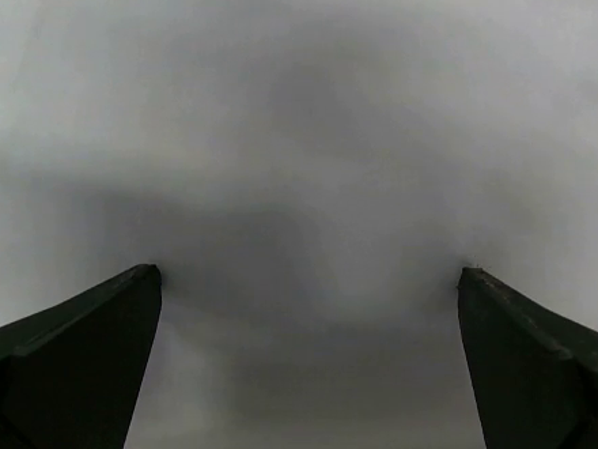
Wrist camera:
What's the z-distance of the surface at x=317, y=61 from the camera?
The camera sees the surface at x=317, y=61 at a depth of 5.3 inches.
Compute the depth of the surface at x=279, y=327 in camera coordinates.
The scene depth at the surface at x=279, y=327 is 6.3 inches.
Which is nearest the camera out of the surface at x=250, y=305 and the surface at x=557, y=127?
Comparing the surface at x=250, y=305 and the surface at x=557, y=127, the smaller distance from the camera belongs to the surface at x=557, y=127.
Quick check: how far is the surface at x=279, y=327 from the surface at x=549, y=165?
The distance from the surface at x=279, y=327 to the surface at x=549, y=165 is 3.5 inches.
Check whether the distance from the camera to the surface at x=417, y=162 exceeds 10 inches.
No.
What's the depth of the surface at x=340, y=4 in this frame?
The surface at x=340, y=4 appears at a camera distance of 5.1 inches.
At what distance from the camera does the surface at x=549, y=165 appear?
From the lens, the surface at x=549, y=165 is about 5.5 inches away.
Give an estimate of the distance between the surface at x=317, y=61 and the surface at x=417, y=162.
Measured in 3D, the distance from the surface at x=317, y=61 to the surface at x=417, y=162 is 1.5 inches.
